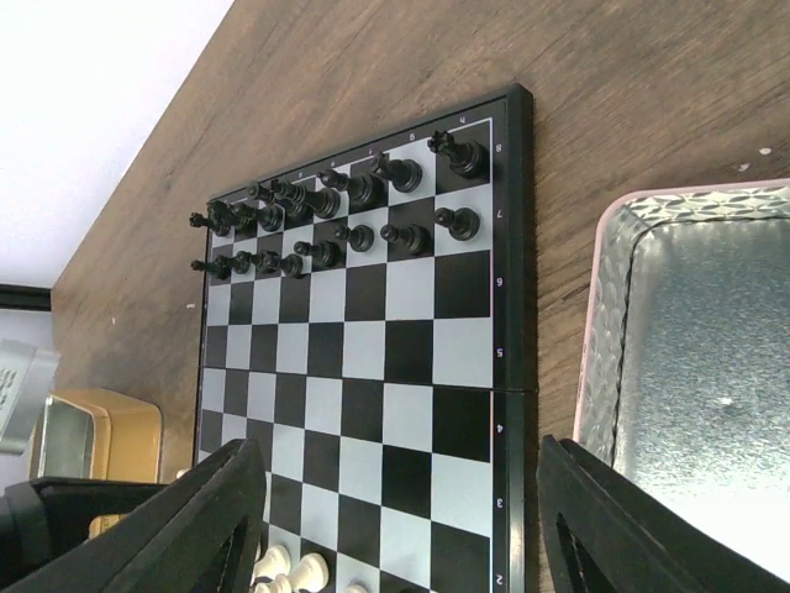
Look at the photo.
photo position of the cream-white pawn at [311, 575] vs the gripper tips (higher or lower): Lower
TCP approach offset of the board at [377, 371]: 15 cm
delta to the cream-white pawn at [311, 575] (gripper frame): Left by 5 cm, down by 18 cm, forward by 10 cm
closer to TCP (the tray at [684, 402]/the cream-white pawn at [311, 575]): The tray
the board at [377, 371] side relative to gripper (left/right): Left
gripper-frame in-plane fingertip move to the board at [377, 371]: Left by 1 cm, down by 8 cm
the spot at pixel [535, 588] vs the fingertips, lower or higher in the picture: Lower
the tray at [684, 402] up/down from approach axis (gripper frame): Down by 4 cm
